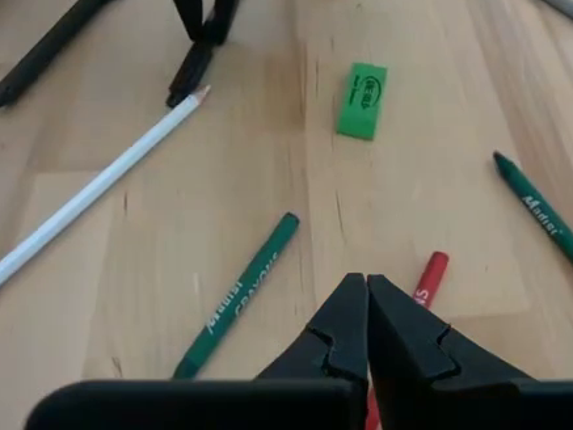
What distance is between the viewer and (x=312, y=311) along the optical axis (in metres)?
0.178

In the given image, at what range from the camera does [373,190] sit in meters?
0.206

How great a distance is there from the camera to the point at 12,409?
0.549 ft

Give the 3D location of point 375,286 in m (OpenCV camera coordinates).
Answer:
(0.020, 0.016, 0.095)

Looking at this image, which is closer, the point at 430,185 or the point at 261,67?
the point at 430,185

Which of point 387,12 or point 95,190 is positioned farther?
point 387,12

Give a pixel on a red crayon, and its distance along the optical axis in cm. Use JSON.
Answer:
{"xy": [428, 279], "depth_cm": 17.7}

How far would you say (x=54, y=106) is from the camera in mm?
242

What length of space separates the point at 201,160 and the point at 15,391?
0.122 meters

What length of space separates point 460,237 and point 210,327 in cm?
11.8

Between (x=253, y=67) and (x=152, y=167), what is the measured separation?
0.084 metres

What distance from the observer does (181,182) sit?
8.41 inches

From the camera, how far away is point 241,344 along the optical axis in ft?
0.569

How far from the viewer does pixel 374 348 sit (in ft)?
0.282

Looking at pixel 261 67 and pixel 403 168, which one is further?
pixel 261 67

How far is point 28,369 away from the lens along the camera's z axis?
174 millimetres

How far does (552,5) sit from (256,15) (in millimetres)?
198

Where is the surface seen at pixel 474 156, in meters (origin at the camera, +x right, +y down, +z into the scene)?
(0.098, -0.030, 0.212)
